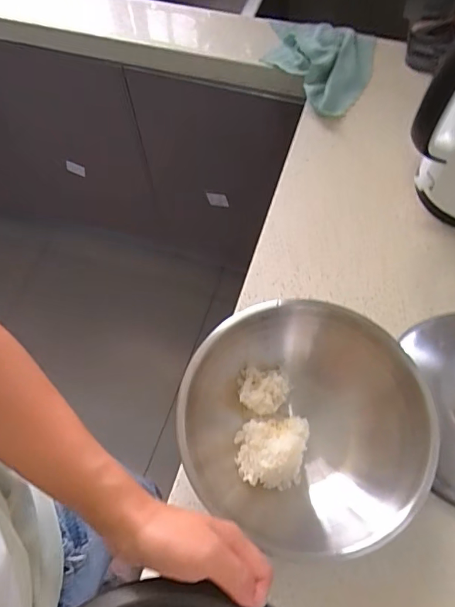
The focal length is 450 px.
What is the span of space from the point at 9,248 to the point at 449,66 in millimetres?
1473

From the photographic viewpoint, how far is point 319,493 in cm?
41.6

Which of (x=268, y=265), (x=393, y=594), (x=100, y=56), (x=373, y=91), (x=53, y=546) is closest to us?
(x=53, y=546)

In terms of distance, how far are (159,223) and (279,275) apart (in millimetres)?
971

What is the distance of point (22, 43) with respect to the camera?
83.0cm

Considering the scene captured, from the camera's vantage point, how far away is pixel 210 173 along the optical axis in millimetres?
1240

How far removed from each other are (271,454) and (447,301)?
27.1 centimetres

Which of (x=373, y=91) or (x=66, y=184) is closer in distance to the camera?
(x=373, y=91)

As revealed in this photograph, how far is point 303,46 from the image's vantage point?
2.333 ft

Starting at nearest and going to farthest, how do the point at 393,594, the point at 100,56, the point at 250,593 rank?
the point at 250,593
the point at 393,594
the point at 100,56

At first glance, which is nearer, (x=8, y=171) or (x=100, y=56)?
(x=100, y=56)

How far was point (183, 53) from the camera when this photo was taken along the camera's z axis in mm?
753

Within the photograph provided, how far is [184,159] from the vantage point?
1.197 meters

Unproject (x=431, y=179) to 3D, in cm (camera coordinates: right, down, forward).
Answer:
(24.7, -14.9, 54.6)

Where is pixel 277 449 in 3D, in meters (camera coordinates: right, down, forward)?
(0.047, 0.136, 0.419)

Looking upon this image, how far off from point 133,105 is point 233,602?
38.21 inches

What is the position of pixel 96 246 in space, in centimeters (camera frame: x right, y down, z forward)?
(-44.3, -19.1, 152.8)

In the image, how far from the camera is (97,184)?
1321 millimetres

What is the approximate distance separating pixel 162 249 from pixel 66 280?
383mm

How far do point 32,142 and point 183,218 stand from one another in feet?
1.522

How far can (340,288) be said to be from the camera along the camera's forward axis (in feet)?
1.751

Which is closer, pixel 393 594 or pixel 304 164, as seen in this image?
pixel 393 594

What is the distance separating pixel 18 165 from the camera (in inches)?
50.57
